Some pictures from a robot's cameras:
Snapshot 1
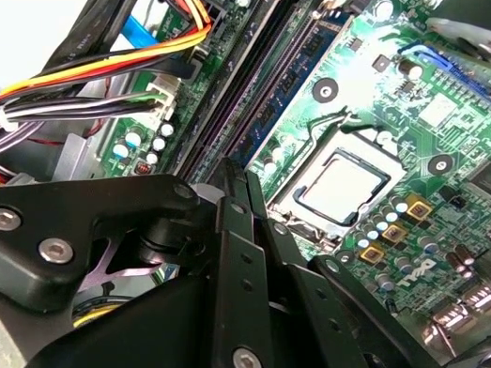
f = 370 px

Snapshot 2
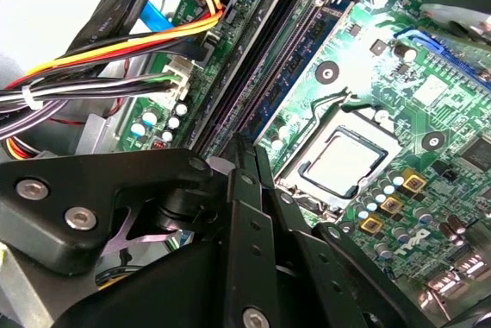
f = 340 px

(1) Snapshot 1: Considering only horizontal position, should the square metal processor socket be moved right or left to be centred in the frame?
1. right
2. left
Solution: 2
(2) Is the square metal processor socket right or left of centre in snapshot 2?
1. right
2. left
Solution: 1
